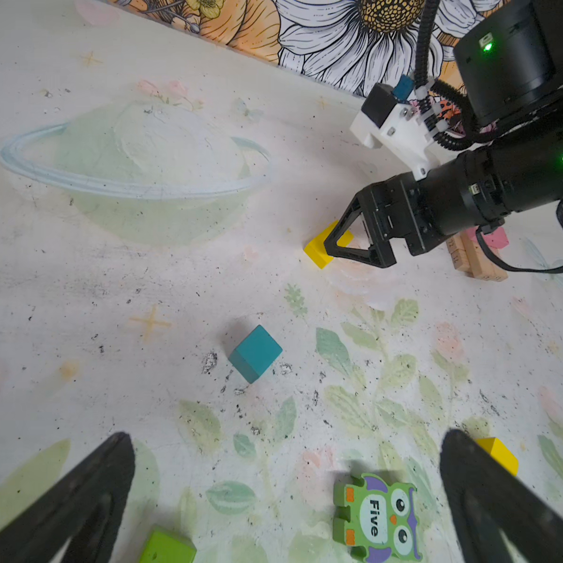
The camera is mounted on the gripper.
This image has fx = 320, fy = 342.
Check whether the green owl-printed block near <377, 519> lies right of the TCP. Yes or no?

yes

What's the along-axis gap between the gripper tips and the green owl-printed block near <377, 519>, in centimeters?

about 8 centimeters

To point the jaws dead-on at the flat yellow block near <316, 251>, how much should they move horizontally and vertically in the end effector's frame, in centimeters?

3 centimeters to the right, 5 centimeters down

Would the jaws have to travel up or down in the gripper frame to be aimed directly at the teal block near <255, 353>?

down

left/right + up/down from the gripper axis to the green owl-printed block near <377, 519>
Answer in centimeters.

7 centimeters to the right, 19 centimeters down

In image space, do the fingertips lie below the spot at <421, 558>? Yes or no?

no

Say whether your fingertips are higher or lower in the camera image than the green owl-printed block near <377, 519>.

higher

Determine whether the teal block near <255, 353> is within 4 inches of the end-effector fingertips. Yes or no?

no

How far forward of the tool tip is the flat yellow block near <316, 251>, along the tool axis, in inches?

about 10 inches

